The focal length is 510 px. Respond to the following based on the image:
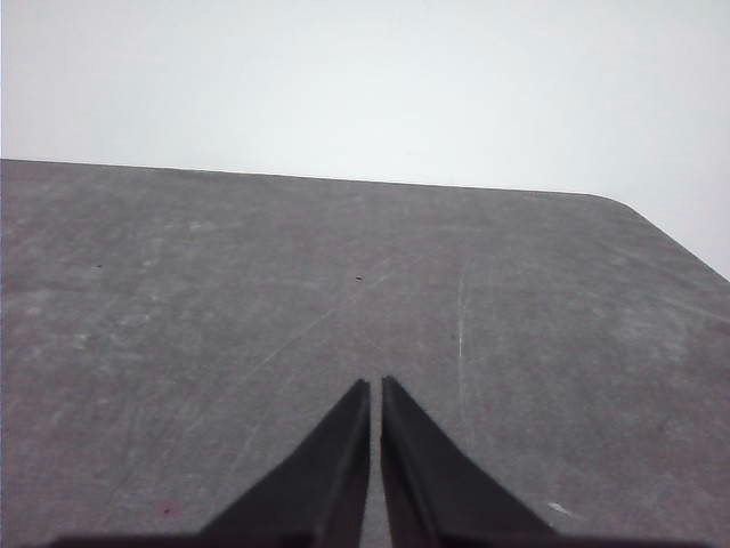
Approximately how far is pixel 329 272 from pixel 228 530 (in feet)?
1.357

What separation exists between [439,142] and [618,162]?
0.824ft

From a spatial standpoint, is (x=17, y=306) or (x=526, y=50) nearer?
(x=17, y=306)

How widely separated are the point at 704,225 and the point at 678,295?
1.127 feet

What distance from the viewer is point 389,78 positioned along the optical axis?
65.9 centimetres

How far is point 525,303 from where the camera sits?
1.494ft

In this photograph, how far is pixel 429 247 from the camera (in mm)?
548

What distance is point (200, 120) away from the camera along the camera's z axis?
0.678 meters

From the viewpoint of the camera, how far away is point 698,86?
2.195 feet

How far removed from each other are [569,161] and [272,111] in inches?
16.11

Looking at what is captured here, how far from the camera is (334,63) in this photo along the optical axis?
2.130ft

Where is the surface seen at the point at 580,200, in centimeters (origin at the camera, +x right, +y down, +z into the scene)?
(28.9, -10.2, 73.0)

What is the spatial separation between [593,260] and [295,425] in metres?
0.383

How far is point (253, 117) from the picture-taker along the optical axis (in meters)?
0.678

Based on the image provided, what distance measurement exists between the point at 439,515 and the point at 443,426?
25.1 cm

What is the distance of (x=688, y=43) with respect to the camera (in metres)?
0.645

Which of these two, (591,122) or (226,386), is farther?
(591,122)

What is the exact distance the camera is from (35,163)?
0.686 metres

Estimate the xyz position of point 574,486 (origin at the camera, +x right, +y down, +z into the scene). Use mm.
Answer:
(108, 116, 280)

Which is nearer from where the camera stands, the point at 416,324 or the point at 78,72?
the point at 416,324

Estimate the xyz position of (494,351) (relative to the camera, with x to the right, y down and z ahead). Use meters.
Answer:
(0.090, 0.059, 0.386)

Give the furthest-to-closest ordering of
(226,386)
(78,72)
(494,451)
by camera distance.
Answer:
(78,72), (226,386), (494,451)

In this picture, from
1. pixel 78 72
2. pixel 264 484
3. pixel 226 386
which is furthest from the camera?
pixel 78 72
